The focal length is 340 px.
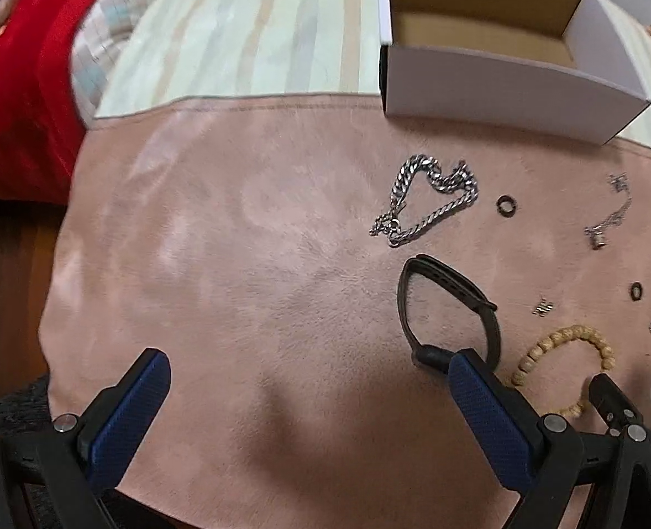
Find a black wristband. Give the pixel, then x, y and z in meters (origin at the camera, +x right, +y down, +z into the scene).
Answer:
(449, 314), at (0.072, 0.029, 0.185)

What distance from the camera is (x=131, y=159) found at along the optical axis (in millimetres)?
226

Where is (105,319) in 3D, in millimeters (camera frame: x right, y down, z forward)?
(-160, 42, 209)

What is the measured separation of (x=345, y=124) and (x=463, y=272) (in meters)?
0.119

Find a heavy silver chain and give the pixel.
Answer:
(432, 198)

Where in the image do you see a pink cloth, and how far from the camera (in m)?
[249,264], 0.203 m

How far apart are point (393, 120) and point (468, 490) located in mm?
245

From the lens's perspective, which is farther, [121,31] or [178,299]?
[121,31]

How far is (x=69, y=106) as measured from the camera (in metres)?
0.259

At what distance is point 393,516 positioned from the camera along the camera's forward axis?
6.67 inches

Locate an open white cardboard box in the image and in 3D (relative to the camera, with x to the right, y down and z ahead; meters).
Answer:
(499, 87), at (0.101, -0.099, 0.156)

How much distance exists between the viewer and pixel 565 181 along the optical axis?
185 millimetres

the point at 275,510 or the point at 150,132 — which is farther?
the point at 150,132

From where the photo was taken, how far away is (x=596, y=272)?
0.573 ft

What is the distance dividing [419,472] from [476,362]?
0.395 feet

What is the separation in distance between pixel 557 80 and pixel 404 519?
0.276m

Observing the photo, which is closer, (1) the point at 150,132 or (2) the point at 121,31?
(1) the point at 150,132

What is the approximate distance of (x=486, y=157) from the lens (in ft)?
0.639

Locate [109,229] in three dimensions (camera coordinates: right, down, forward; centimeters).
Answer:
(-16.4, -2.5, 21.9)

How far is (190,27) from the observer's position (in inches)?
9.51

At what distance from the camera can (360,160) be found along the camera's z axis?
0.204m
